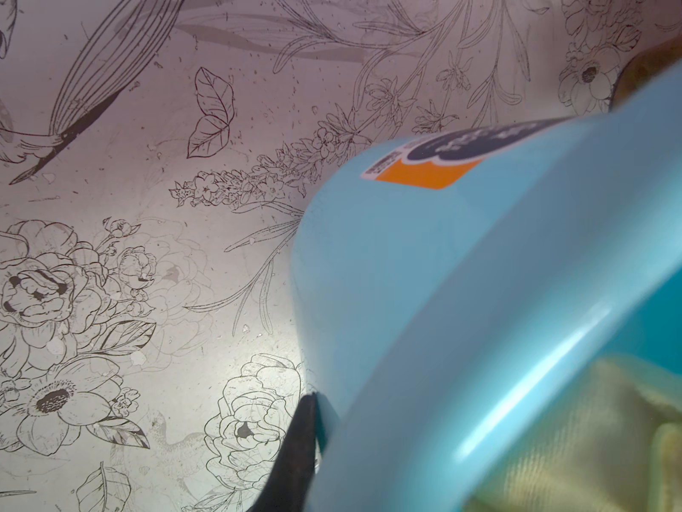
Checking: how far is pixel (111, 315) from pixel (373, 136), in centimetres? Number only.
26.4
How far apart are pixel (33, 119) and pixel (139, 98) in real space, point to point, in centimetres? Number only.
7.0
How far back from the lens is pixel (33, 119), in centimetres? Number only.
19.5
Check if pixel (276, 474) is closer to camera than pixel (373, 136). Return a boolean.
true
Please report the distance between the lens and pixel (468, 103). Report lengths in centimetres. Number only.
29.2
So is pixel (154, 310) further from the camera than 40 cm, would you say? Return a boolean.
false
